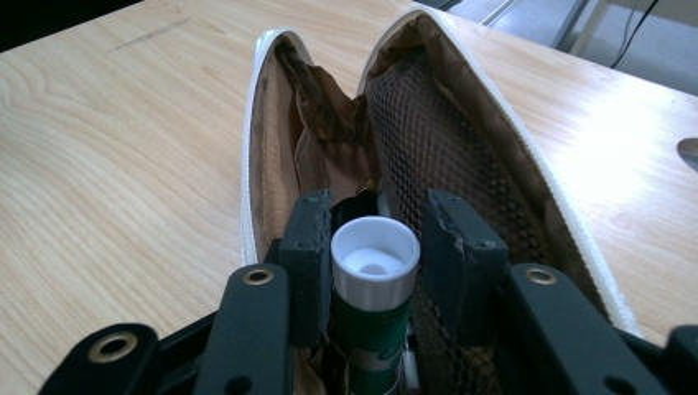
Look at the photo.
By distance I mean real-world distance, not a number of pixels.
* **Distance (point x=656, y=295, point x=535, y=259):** 14.9 cm
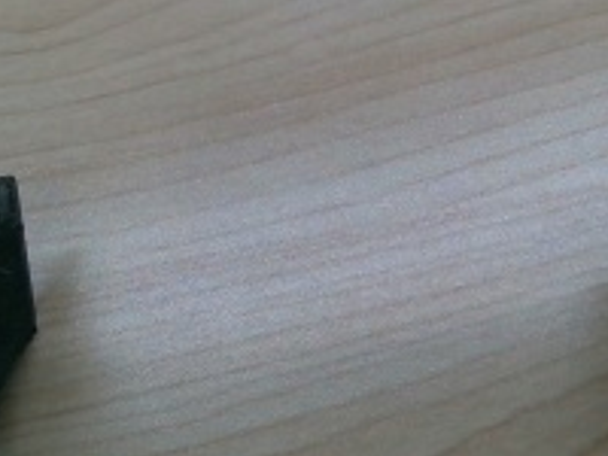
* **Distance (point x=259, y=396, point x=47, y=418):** 3.0 cm
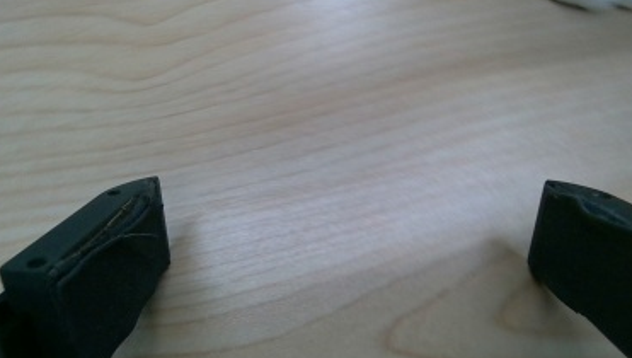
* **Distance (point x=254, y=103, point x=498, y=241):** 8.2 cm
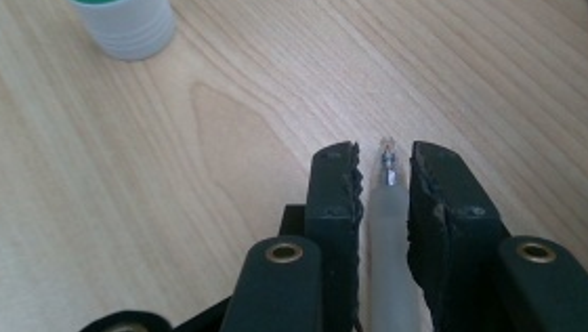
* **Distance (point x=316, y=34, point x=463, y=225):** 9.9 cm
